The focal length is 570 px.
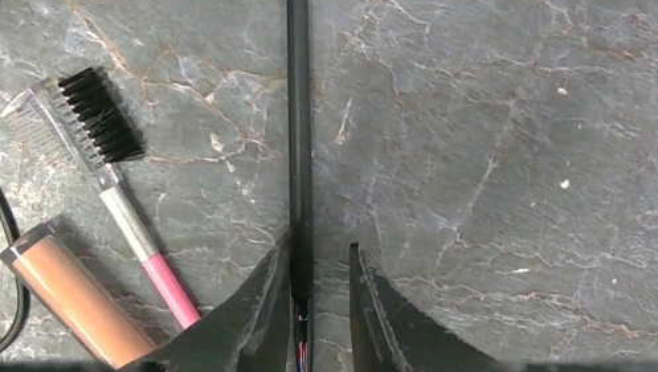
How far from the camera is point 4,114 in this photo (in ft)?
0.46

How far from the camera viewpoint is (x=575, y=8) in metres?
0.15

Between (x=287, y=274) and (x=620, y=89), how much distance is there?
10.6 centimetres

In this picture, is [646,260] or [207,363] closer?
[207,363]

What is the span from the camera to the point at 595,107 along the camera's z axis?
0.524 ft

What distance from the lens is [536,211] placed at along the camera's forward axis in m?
0.16

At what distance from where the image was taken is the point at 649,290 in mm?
170

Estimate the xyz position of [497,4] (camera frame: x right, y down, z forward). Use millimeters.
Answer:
(44, -48, 152)

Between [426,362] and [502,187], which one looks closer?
[426,362]

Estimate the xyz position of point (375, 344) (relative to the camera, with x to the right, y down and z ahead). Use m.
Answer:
(0.007, 0.024, 0.085)

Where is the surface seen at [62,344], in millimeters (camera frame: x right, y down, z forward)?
(-70, 42, 148)

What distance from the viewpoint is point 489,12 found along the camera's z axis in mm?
152

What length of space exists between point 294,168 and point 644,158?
0.10 meters

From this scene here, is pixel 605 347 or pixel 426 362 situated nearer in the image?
pixel 426 362

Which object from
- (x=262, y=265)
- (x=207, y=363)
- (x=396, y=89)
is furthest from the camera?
(x=396, y=89)

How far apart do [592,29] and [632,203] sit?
0.167 ft

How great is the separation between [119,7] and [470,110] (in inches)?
3.68

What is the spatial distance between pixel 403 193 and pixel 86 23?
91mm

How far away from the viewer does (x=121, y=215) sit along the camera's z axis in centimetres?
14.3

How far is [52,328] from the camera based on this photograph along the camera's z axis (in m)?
0.15

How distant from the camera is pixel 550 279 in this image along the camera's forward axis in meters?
0.17

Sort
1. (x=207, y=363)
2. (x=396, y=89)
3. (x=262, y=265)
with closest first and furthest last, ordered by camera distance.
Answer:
(x=207, y=363) < (x=262, y=265) < (x=396, y=89)
